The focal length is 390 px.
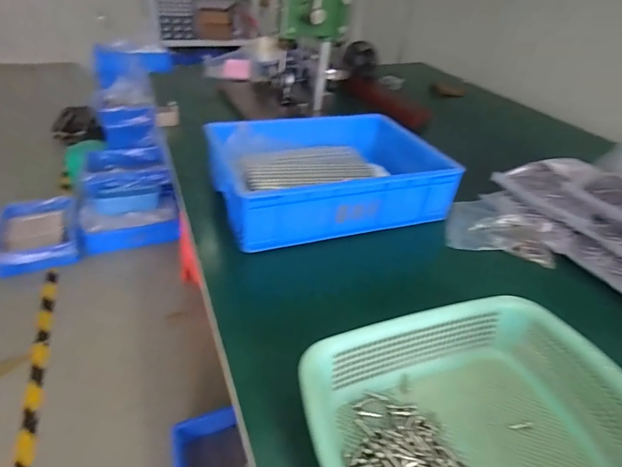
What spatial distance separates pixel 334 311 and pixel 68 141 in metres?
2.204

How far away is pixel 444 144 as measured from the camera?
1.209m

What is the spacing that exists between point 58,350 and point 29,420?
0.543m

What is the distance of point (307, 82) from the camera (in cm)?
106.2

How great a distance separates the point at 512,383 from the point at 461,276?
30.8cm

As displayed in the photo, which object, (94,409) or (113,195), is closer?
(94,409)

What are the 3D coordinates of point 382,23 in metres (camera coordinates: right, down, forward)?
(0.441, -1.288, 2.399)

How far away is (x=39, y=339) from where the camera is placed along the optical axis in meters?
1.280

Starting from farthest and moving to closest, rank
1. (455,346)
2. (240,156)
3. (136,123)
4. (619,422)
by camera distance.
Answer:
(136,123), (240,156), (455,346), (619,422)

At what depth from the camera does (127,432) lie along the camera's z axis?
3.435ft

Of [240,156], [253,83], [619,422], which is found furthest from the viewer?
[253,83]

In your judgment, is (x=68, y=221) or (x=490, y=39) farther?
(x=490, y=39)

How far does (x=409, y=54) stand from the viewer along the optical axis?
2404 mm

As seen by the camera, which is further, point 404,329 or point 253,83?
point 253,83

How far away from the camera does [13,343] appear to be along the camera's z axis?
133.2 cm

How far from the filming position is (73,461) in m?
0.982

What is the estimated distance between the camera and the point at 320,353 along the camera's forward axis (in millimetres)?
386

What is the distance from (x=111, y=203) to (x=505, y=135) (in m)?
1.538

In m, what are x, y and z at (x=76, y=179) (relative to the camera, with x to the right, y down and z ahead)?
(-1.141, -0.261, 1.906)

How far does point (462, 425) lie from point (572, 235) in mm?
425

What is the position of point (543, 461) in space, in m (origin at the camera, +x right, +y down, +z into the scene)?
(0.230, 0.226, 0.389)

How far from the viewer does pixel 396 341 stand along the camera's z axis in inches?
16.85

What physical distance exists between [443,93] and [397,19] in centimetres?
133.3
